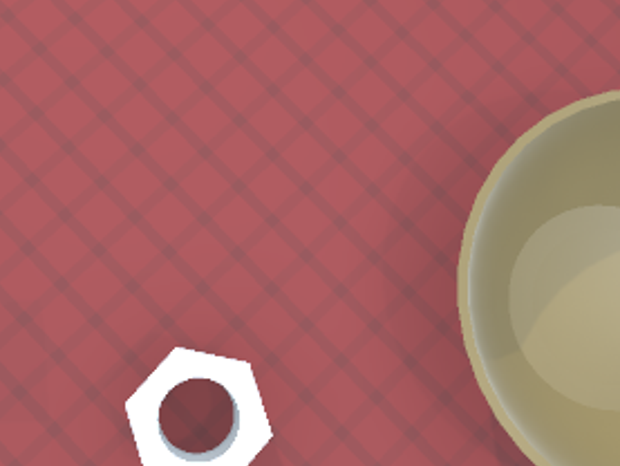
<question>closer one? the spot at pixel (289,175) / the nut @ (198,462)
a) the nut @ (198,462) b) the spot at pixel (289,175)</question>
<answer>a</answer>
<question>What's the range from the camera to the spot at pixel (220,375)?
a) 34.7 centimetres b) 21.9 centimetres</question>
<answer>b</answer>
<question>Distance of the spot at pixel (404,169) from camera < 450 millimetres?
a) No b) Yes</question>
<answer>b</answer>
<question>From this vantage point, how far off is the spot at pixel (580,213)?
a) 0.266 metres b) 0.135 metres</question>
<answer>a</answer>
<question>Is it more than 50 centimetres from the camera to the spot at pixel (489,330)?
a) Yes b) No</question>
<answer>b</answer>
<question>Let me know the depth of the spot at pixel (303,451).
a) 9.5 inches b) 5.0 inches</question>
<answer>a</answer>
